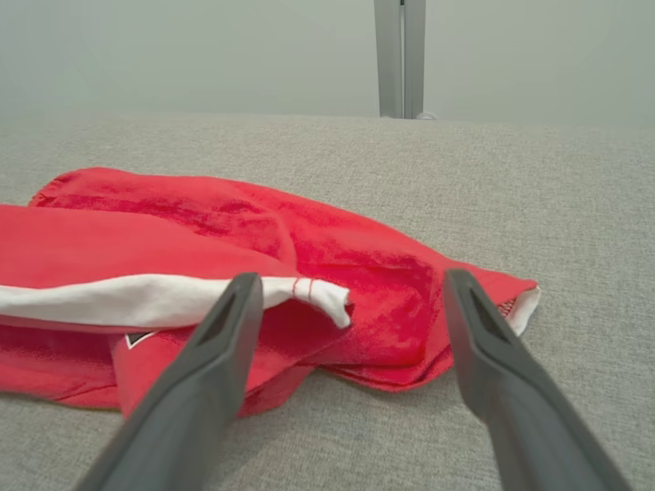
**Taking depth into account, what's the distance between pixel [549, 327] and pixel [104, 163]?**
36.6 centimetres

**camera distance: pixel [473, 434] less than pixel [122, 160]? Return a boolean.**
True

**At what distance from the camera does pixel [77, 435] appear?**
19.4 centimetres

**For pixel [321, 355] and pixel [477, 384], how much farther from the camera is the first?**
10.2 centimetres

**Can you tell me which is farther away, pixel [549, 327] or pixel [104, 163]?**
Pixel [104, 163]

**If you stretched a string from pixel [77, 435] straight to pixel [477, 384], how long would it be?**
18.3 centimetres

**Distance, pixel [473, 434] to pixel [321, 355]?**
6.6 centimetres

